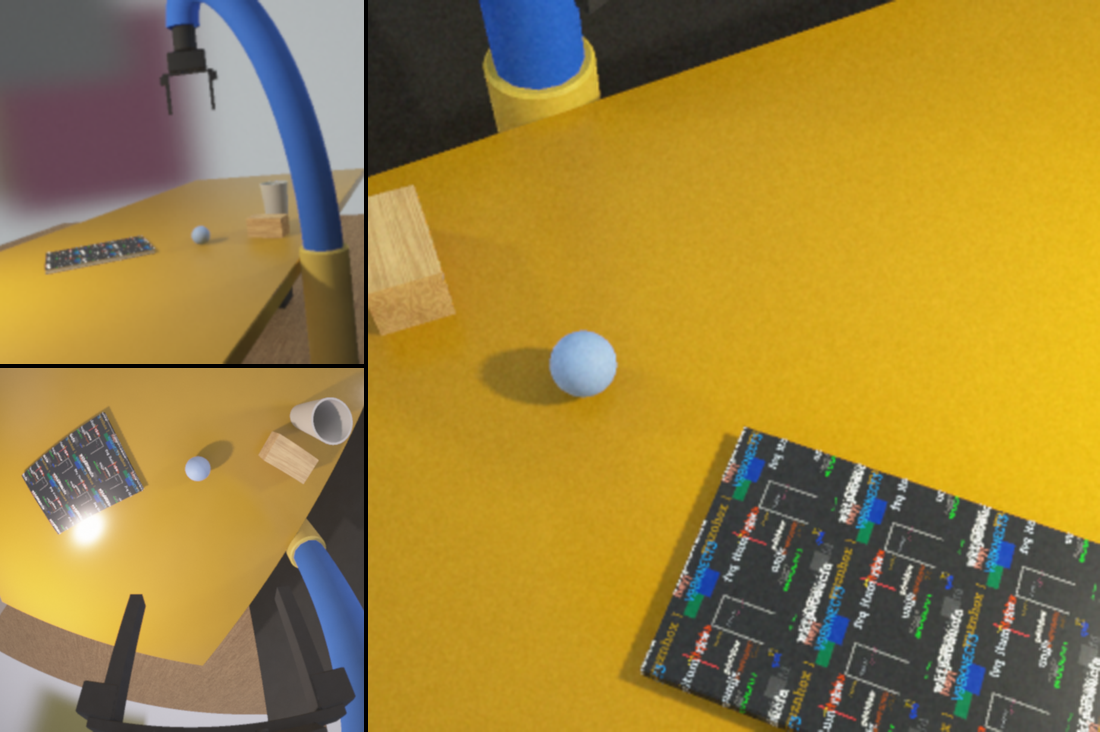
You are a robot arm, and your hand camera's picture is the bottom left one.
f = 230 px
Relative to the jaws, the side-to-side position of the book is 9 inches to the left.
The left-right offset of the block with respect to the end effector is 5 inches to the right.
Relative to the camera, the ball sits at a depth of 14 inches.
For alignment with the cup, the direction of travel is right.
